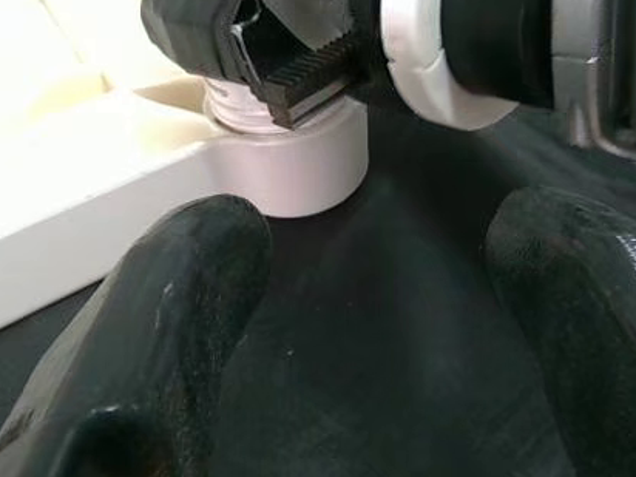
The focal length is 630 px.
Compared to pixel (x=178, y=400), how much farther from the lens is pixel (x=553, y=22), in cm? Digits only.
4.6
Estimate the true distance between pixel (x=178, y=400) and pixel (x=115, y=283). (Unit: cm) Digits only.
1.7
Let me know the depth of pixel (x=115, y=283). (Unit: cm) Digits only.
7.3
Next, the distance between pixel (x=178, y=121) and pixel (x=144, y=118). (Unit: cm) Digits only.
1.7
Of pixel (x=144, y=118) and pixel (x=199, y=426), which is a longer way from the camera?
pixel (x=144, y=118)
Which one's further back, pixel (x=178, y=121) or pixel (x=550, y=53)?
pixel (x=178, y=121)
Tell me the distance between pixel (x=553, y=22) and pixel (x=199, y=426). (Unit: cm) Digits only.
9.1
